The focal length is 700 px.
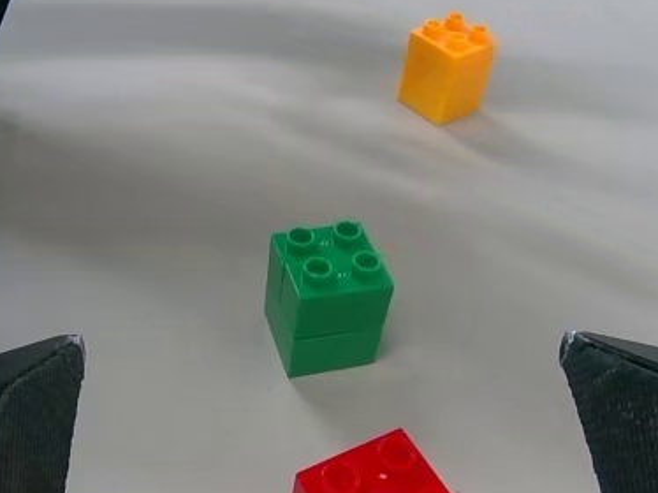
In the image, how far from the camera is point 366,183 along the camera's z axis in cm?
31.9

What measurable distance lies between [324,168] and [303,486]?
0.614 feet

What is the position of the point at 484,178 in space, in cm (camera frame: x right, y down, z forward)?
(7.1, -3.1, 33.2)

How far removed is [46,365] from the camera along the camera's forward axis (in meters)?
0.083

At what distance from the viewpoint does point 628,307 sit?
277mm

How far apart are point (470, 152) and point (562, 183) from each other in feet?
0.146

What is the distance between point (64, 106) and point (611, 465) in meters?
0.316

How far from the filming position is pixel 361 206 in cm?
30.6

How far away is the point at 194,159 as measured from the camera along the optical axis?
12.58 inches

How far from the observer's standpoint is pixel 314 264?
22.0 centimetres

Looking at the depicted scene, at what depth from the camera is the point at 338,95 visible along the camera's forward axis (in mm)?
370

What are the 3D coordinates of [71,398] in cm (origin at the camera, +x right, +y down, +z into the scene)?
(-3.6, 2.1, 9.3)

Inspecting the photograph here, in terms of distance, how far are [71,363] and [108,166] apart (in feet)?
0.761

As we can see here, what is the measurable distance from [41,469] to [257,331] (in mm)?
170

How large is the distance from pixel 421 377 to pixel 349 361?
0.025 meters

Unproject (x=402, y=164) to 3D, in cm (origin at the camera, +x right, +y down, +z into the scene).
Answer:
(3.3, -3.8, 33.2)

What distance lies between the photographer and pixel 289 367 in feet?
0.755

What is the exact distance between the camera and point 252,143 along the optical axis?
333mm
